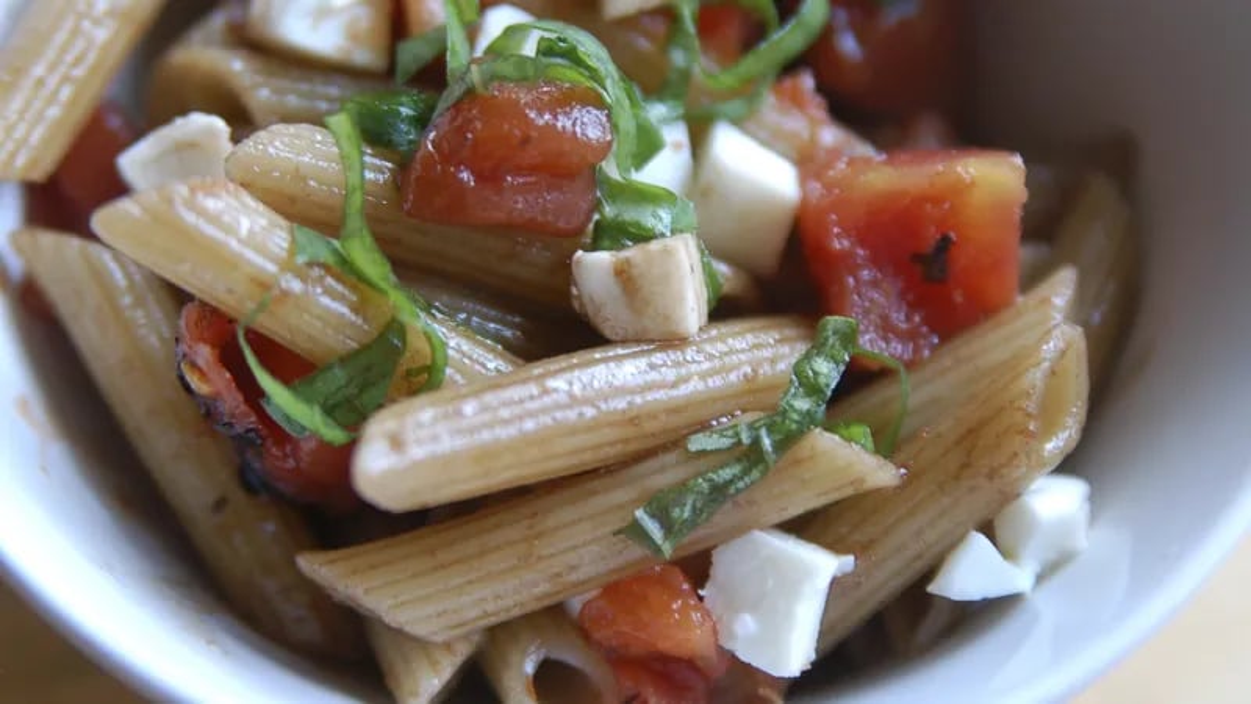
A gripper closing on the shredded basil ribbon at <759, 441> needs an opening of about 0.4 cm.
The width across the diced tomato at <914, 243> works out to 2.1 cm.
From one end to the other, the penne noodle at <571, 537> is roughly 4.8 cm.
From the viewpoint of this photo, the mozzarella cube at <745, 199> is 18.2 cm away.
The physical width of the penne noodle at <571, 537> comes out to 0.9 cm.
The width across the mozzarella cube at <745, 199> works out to 1.0 cm.
